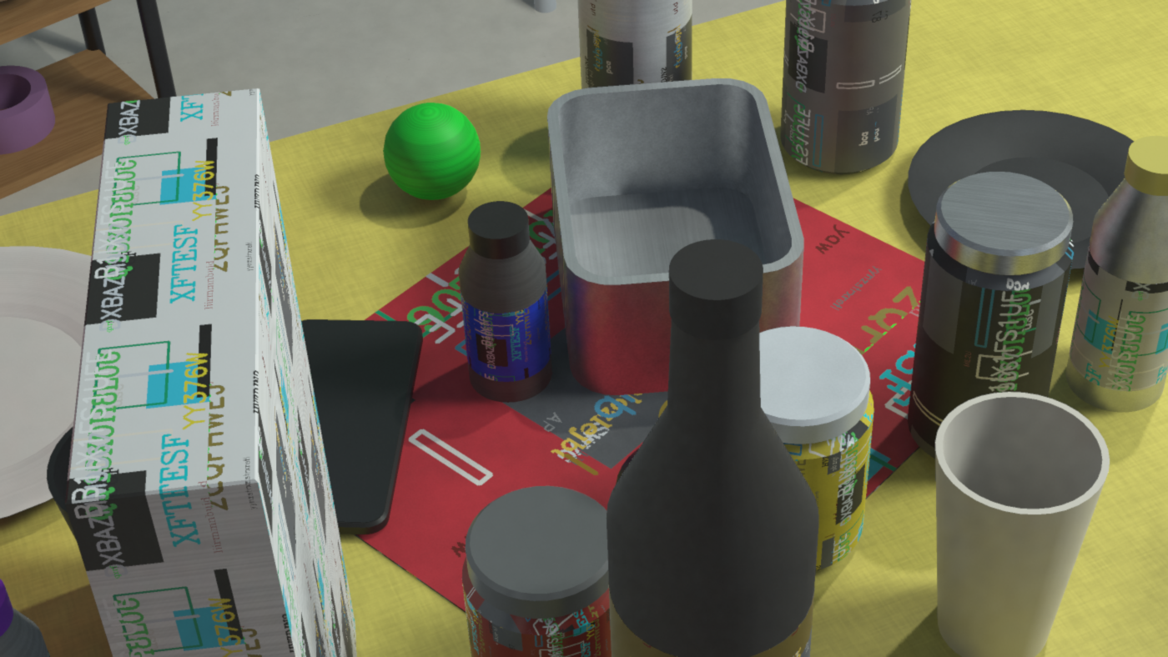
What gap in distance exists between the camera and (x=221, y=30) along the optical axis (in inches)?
94.59

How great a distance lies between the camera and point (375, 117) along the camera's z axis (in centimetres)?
119.4

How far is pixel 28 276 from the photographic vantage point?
107.1 centimetres

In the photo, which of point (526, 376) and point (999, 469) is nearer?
point (999, 469)

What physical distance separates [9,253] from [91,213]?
6.5 cm

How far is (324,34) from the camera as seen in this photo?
2.39m

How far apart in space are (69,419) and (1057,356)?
519mm

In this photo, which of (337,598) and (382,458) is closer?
(337,598)

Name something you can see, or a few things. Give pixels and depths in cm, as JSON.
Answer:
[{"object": "box", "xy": [200, 400], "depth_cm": 56.9}, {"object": "jar", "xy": [989, 296], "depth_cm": 86.7}]

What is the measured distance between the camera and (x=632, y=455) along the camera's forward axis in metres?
0.82

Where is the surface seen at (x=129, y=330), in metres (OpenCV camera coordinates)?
(-0.141, 0.001, 0.594)

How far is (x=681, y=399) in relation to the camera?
0.63 m

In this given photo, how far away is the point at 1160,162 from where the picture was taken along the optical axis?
2.938ft

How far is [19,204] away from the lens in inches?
84.65

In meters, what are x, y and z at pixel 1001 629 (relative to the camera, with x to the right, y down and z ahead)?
(0.183, 0.132, 0.839)

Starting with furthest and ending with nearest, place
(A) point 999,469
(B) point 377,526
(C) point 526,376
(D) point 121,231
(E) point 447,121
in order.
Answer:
(E) point 447,121 > (C) point 526,376 > (B) point 377,526 > (A) point 999,469 > (D) point 121,231

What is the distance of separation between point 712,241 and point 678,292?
0.03 m

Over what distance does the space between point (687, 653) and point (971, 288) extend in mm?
269
